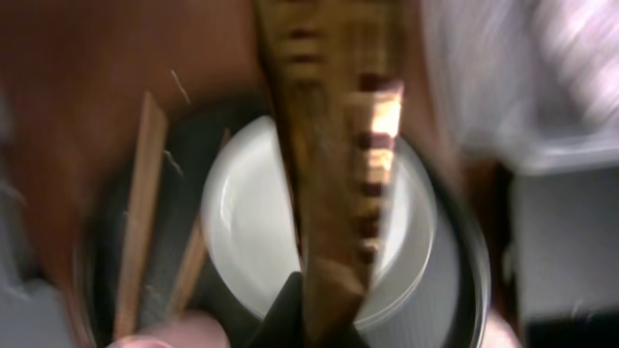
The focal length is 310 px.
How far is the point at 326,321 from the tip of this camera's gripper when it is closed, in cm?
3.2

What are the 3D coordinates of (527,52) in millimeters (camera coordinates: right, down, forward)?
(162, -89, 228)

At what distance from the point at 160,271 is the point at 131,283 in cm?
3.0

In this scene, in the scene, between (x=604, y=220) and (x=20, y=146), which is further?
(x=20, y=146)

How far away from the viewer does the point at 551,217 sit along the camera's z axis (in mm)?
250

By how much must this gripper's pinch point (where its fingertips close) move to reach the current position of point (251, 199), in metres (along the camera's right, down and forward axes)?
(-0.046, -0.013, 0.168)

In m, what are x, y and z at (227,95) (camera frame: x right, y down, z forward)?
(-0.063, -0.062, 0.250)

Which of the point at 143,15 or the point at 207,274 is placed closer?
the point at 143,15

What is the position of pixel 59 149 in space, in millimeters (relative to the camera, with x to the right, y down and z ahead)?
(-216, -21, 271)

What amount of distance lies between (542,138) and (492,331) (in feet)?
0.56

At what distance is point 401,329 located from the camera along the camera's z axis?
0.28 metres

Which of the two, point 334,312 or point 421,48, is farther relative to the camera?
point 421,48

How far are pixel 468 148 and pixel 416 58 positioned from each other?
8.1cm

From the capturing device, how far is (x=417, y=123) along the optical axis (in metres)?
0.25

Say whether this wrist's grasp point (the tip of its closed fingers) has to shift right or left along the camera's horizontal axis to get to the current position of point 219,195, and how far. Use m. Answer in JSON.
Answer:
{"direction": "left", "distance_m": 0.072}

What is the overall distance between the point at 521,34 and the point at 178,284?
0.34 metres

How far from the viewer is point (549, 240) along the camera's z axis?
0.832 ft

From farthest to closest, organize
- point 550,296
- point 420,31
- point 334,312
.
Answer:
point 550,296 > point 420,31 > point 334,312

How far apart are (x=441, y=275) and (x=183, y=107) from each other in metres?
0.26

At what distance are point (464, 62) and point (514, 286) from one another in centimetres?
19.1

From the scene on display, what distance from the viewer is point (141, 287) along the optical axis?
11.20 inches

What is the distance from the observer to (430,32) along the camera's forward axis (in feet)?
0.77

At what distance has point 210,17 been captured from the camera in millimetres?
243

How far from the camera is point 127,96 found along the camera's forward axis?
10.17 inches

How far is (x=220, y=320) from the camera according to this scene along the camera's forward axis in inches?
11.36

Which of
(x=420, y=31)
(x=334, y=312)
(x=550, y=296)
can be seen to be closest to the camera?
(x=334, y=312)

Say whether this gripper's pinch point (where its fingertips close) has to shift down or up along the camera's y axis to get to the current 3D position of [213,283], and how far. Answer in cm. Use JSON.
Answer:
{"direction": "down", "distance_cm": 6.5}
